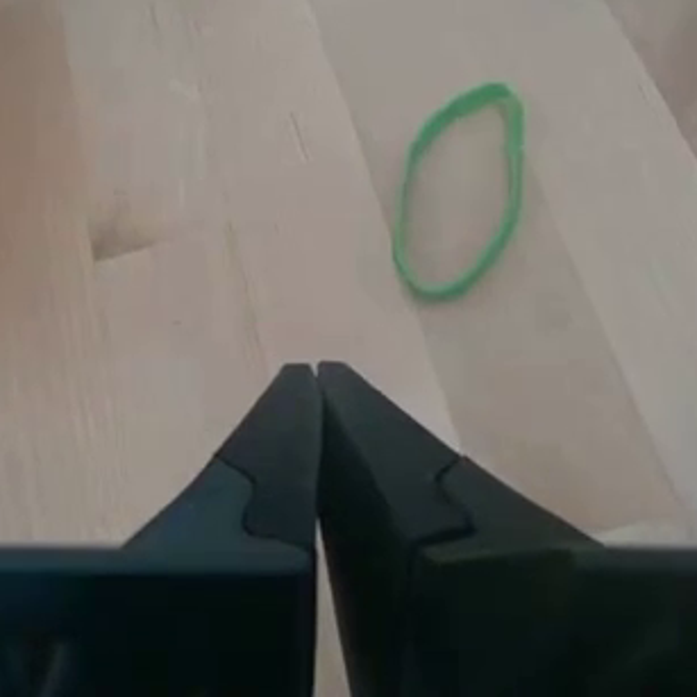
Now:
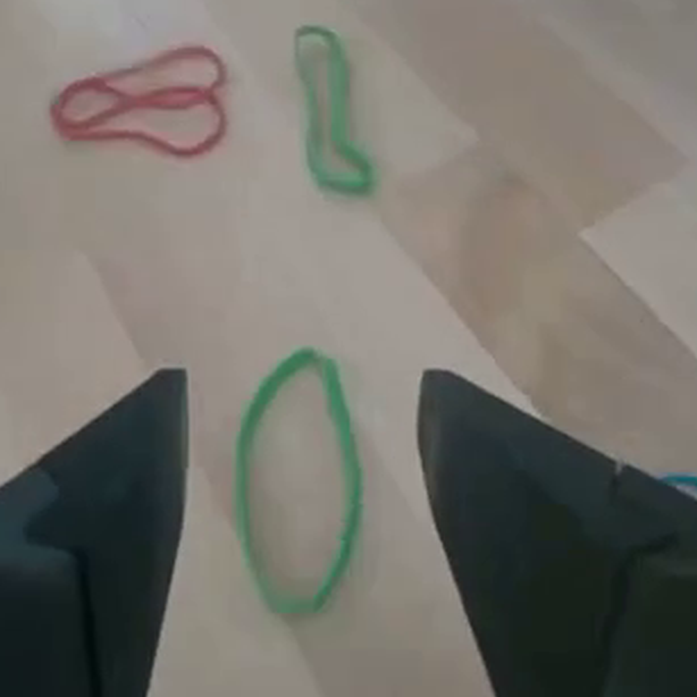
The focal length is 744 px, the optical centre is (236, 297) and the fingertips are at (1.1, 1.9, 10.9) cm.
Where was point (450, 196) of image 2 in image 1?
out of view
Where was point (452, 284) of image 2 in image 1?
[660, 65]
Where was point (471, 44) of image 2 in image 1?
out of view
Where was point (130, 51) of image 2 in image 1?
out of view
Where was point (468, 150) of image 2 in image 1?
out of view
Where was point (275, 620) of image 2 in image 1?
[405, 298]
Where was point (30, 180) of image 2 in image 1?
out of view
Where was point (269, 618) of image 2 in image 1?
[399, 294]
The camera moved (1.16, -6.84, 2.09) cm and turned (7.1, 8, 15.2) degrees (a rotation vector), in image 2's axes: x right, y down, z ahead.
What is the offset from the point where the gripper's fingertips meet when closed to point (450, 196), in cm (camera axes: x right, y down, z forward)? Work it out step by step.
In image 1: out of view, so can't triangulate
Depth by eye ≈ 25.0 cm
Right of the camera = (x − centre x) × depth / focal length = (450 − 236) × 25.0 / 744 = 7.2 cm
Down from the camera = (y − centre y) × depth / focal length = (196 − 297) × 25.0 / 744 = -3.4 cm
Offset = (right, down, depth) − fingertips = (7.2, -3.4, 25.0) − (1.1, 1.9, 10.9) = (6.1, -5.3, 14.1) cm
If I closed now, would that point be between the fingertips? no
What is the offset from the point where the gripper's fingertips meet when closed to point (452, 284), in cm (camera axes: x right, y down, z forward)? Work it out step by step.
In image 1: (660, 65)
Lens distortion: small
Without the rotation = (660, 65) rotated by (-7.1, -8, -15.2) degrees = (465, 93)
Shift in y = 93 − 284 = -191 px
Pixels from centre = 93 − 297 = -204 px
Depth = (focal length × move down − pixels from centre × move ahead) / shift = (744 × (-6.84) − (-204) × 2.09) / (-191) = (-5088.96 − (-426.36)) / (-191) = -4662.6 / (-191) = 24.4 cm
Right of the camera = (x − centre x) × depth / focal length = (452 − 236) × 24.4 / 744 = 7.1 cm
Down from the camera = (y − centre y) × depth / focal length = (284 − 297) × 24.4 / 744 = -0.4 cm
Offset = (right, down, depth) − fingertips = (7.1, -0.4, 24.4) − (1.1, 1.9, 10.9) = (6.0, -2.3, 13.5) cm
If I closed now, would that point be between the fingertips? no
